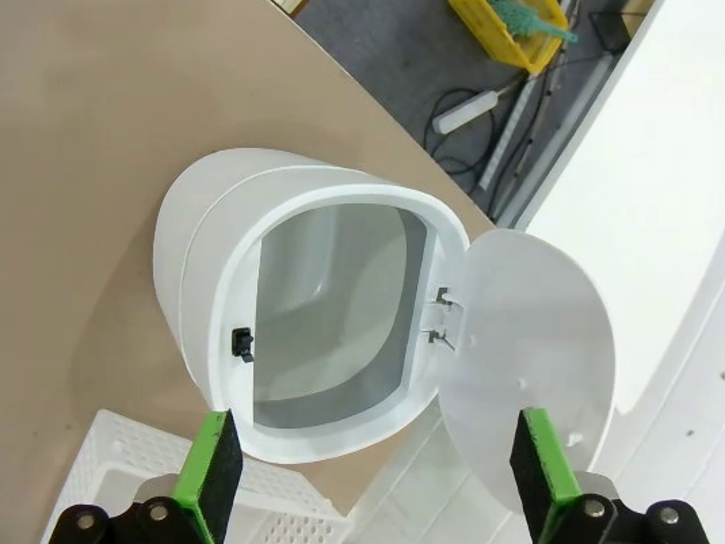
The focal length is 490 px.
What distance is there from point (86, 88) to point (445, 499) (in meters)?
1.659

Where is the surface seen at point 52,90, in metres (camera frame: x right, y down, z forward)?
(-0.173, -0.100, 0.222)

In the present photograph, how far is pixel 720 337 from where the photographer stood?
112.7 centimetres

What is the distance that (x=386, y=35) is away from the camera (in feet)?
4.244

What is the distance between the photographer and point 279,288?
0.338 m

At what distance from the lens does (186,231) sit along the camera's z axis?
0.733ft

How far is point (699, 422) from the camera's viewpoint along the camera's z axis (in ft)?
3.479

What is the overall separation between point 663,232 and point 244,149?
2.219 feet

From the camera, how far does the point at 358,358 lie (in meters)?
0.302

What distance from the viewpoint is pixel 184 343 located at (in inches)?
8.37

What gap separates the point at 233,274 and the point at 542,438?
119 millimetres

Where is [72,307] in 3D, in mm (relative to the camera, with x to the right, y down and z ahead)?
(-178, 21, 267)

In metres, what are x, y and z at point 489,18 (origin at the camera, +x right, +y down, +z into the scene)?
(0.365, -0.746, 1.283)

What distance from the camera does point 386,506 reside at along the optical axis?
1683 millimetres

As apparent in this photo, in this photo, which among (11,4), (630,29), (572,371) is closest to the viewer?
(572,371)

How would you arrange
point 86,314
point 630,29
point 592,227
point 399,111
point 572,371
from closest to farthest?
point 572,371 < point 86,314 < point 592,227 < point 399,111 < point 630,29

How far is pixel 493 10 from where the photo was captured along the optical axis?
1315 millimetres

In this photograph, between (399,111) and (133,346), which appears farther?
(399,111)

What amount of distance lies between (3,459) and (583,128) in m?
0.632

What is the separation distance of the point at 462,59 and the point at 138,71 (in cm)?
140.2

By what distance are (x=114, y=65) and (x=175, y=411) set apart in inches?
9.16

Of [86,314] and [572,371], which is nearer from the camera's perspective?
[572,371]

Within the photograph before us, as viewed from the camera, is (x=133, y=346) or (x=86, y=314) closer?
(x=86, y=314)
